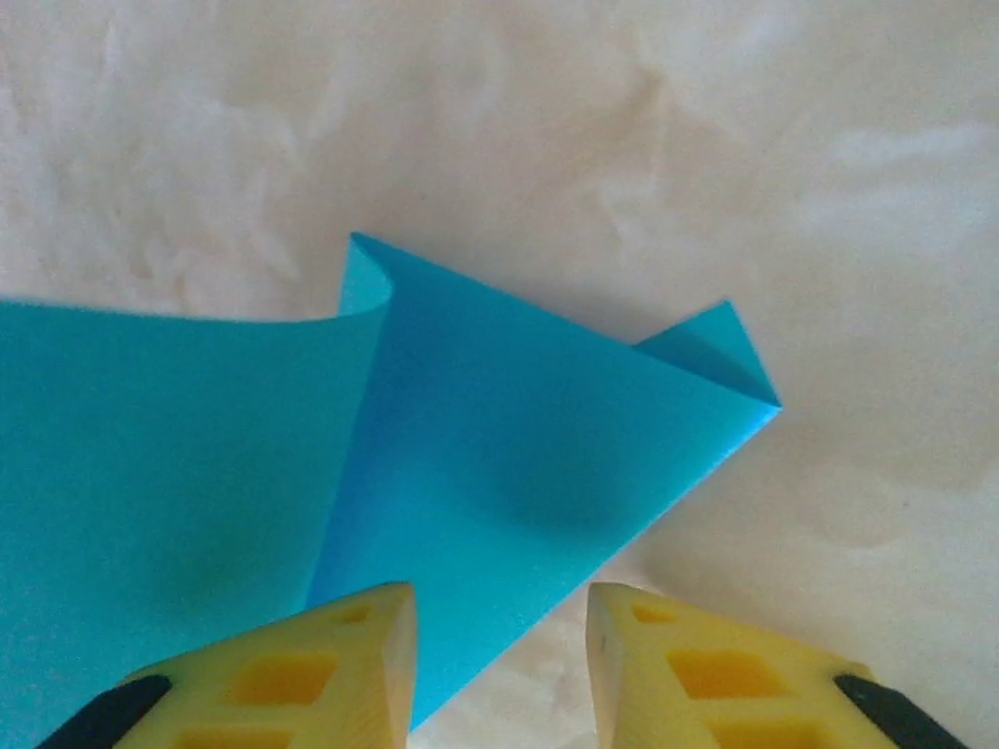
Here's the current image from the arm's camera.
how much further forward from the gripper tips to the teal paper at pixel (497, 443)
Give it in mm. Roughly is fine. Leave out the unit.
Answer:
12
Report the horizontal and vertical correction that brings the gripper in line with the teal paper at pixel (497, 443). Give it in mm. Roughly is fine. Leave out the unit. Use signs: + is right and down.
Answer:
(-1, -23)
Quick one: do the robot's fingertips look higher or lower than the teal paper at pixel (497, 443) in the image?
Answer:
lower
